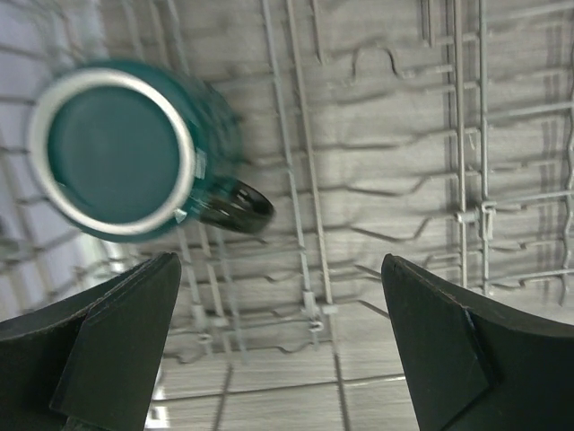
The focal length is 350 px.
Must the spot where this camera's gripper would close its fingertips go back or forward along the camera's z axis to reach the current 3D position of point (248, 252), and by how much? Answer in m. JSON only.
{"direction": "forward", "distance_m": 0.110}

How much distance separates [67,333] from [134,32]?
0.21m

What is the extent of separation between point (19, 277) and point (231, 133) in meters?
0.17

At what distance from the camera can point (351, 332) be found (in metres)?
0.28

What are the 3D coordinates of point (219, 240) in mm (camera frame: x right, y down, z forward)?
(-50, 16, 256)

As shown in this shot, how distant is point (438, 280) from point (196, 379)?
24.7 centimetres

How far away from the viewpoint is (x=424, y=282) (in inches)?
4.18

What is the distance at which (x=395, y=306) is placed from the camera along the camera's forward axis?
130mm

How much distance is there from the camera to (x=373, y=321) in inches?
10.91

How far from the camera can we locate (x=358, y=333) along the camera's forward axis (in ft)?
0.92

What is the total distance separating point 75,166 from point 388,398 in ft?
0.95

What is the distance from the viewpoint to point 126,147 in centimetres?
14.9

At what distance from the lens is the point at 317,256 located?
0.858 feet

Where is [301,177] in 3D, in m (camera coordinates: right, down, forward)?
(0.010, -0.028, 0.246)

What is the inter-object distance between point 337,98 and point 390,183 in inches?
2.73

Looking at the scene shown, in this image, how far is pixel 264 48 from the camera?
0.732 feet

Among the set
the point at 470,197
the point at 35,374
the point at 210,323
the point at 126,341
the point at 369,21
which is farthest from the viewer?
the point at 210,323

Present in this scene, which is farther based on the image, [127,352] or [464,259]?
[464,259]

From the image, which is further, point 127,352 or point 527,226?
point 527,226

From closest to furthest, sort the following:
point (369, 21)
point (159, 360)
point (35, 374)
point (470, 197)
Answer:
1. point (35, 374)
2. point (159, 360)
3. point (369, 21)
4. point (470, 197)

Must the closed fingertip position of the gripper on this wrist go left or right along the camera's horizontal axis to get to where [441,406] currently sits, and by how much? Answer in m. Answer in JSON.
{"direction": "right", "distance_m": 0.045}

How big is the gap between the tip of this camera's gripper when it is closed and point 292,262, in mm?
114

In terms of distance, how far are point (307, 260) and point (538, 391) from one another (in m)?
0.20

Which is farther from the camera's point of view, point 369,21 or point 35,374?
point 369,21

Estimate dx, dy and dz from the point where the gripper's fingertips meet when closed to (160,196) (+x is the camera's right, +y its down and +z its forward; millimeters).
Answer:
(-52, -28, 5)

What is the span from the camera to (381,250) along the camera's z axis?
0.26 meters

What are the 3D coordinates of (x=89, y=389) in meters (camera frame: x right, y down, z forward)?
(-0.046, 0.039, 0.080)
